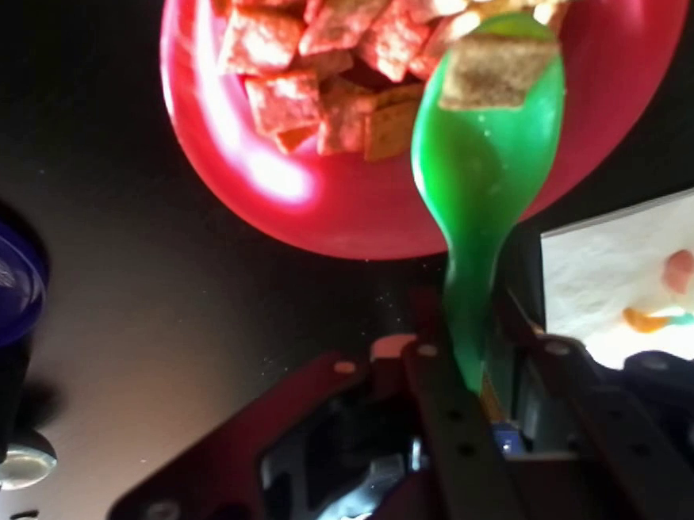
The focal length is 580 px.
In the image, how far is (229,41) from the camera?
0.15 metres

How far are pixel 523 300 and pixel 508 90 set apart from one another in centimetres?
19.2

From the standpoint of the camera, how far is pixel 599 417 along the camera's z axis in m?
0.10

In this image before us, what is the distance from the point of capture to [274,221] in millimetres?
192

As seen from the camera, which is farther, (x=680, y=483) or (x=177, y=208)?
(x=177, y=208)

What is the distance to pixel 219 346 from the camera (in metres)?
0.28

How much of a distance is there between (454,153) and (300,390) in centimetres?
6.3

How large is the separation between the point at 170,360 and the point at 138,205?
0.10 metres

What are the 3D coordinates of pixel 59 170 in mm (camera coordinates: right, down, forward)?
(-95, -30, 195)

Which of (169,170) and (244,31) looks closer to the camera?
(244,31)

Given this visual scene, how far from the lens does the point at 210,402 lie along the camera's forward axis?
322mm

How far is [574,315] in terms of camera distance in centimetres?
31.1

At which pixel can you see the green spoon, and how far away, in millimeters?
[488,166], 132 millimeters

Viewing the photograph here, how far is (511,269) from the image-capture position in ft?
0.91

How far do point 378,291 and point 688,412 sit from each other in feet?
0.57

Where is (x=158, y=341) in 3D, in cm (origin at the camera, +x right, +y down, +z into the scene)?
(-8.8, 3.8, 27.3)

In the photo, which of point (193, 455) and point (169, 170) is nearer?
point (193, 455)

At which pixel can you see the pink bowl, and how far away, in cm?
[354,214], 20.3 cm

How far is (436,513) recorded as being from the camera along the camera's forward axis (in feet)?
0.26
